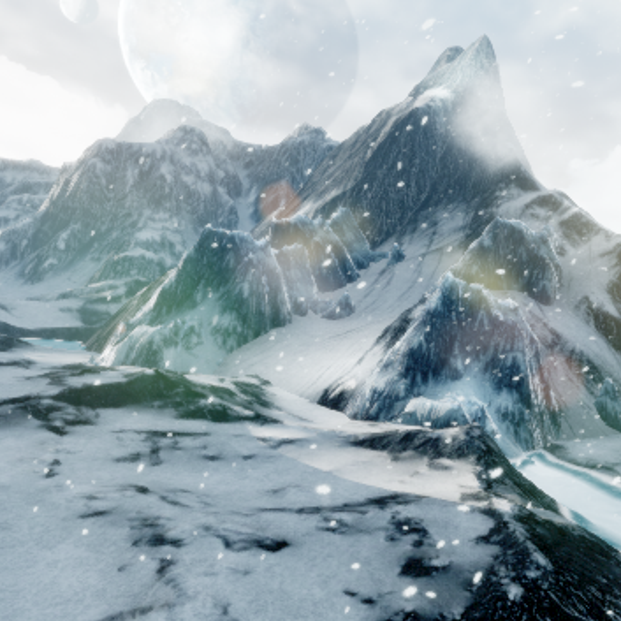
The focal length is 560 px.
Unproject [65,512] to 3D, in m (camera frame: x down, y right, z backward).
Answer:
(3.04, -3.61, -9.51)

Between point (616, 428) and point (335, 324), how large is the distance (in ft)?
47.8

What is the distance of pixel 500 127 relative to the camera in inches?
1842

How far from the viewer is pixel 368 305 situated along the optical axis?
1291 inches

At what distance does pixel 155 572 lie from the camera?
7.68 m

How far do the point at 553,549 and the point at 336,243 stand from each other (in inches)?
1227

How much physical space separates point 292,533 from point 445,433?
22.1ft

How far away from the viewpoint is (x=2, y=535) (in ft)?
28.3

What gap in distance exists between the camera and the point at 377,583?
7.41m

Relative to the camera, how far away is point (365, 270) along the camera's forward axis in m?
38.8

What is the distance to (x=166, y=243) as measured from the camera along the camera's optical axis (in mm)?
66536

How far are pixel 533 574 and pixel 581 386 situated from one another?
1865 cm

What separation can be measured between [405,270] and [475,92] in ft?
82.6

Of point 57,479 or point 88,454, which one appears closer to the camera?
point 57,479

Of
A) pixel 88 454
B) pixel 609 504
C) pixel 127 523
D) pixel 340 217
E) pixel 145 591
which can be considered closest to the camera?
pixel 145 591

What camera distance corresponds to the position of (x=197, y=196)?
74.6 m

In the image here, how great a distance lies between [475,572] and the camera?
24.1 ft

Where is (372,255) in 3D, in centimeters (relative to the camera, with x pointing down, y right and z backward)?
(-402, 466, -4005)

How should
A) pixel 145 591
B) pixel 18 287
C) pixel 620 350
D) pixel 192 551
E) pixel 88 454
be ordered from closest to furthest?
1. pixel 145 591
2. pixel 192 551
3. pixel 88 454
4. pixel 620 350
5. pixel 18 287

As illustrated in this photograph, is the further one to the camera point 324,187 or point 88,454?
point 324,187

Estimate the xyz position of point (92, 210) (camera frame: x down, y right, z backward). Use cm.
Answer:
(-1226, -2518, -7155)

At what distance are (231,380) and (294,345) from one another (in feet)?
21.1

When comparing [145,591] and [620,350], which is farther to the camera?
[620,350]
